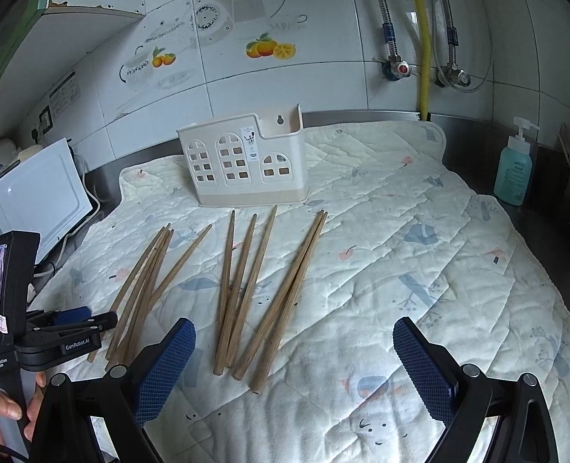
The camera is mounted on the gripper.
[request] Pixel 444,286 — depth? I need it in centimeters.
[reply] Seen from the camera, pixel 444,286 lies at a depth of 18.9 cm.
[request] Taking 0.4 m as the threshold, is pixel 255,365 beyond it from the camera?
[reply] nope
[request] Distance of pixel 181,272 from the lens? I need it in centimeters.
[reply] From the viewpoint of this photo, pixel 181,272 is 27.0 cm away.
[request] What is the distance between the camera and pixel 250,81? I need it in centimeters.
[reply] The range from the camera to pixel 250,81 is 44.4 cm.
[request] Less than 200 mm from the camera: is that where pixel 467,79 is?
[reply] nope
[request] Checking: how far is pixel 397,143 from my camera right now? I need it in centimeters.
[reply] Pixel 397,143 appears at a camera distance of 44.5 cm.
